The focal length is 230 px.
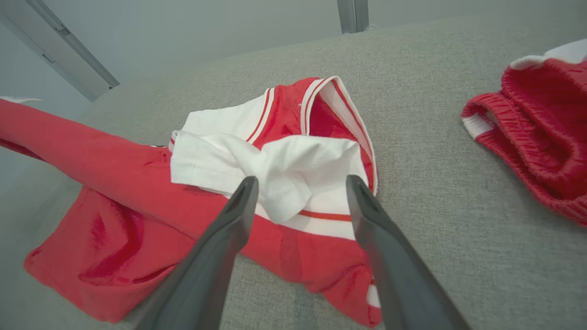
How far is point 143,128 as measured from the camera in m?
0.314

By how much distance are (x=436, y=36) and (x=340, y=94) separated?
172 mm

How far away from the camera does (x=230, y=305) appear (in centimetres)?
14.4

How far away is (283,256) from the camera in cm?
12.4

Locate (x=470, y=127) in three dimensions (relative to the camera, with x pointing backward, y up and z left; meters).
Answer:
(-0.154, 0.025, -0.124)

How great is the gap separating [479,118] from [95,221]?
310 millimetres

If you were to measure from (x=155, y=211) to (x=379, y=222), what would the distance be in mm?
146

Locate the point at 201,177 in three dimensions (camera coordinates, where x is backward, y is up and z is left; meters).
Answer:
(-0.148, -0.009, 0.060)

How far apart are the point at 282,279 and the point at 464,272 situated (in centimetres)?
10.2

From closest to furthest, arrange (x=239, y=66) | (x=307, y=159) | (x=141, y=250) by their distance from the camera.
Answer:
1. (x=307, y=159)
2. (x=141, y=250)
3. (x=239, y=66)

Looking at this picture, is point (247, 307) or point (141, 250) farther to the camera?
point (141, 250)

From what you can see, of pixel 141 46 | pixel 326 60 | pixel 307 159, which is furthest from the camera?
pixel 141 46

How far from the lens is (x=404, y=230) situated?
0.440 ft

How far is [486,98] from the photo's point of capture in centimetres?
14.0

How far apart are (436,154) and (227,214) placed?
14.6 cm

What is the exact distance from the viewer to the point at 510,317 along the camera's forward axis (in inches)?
3.94

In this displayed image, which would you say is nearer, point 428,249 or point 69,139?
point 428,249

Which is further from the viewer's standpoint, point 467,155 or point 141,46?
point 141,46

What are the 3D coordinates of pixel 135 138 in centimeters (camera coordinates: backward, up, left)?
(-30.3, 3.4, 21.4)

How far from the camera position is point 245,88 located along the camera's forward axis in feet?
0.948

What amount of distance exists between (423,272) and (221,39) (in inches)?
29.72

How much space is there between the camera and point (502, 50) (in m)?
0.197

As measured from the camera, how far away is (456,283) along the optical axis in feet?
0.374
